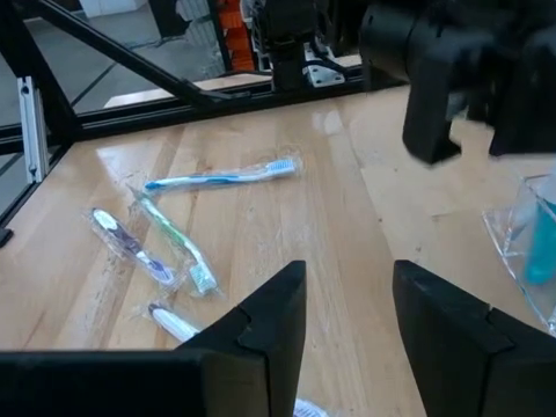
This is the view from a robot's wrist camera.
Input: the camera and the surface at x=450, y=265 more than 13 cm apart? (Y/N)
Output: Y
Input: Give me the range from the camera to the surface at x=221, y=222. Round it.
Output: 39 cm
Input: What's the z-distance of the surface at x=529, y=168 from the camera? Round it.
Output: 36 cm
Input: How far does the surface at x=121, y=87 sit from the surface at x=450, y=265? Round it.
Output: 361 cm
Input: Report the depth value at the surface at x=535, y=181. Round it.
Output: 24 cm
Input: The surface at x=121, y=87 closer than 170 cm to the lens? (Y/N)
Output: N
